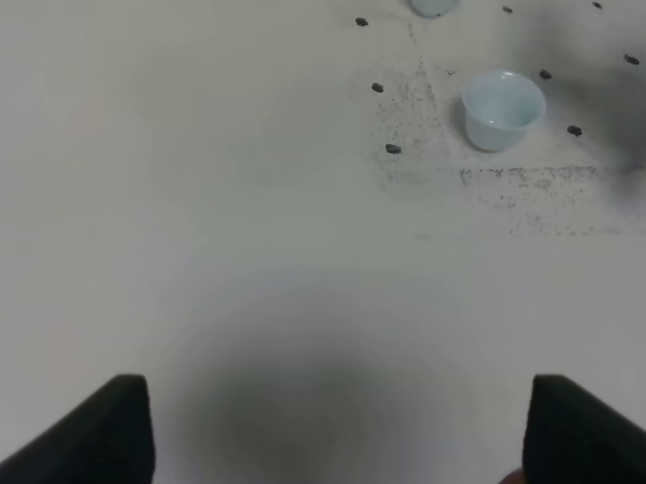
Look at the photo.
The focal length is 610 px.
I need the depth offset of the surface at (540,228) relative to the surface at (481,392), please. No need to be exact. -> Roughly 3 inches.
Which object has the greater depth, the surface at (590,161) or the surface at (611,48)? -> The surface at (611,48), it's more distant.
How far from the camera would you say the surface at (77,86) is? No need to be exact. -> 18 inches from the camera.
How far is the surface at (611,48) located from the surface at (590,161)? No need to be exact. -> Estimated: 5 inches.
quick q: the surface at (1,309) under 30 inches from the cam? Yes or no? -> Yes
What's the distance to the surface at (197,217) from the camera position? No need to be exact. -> Roughly 16 inches from the viewpoint.
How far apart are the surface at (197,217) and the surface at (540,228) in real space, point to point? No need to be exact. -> Straight line: 9 inches.
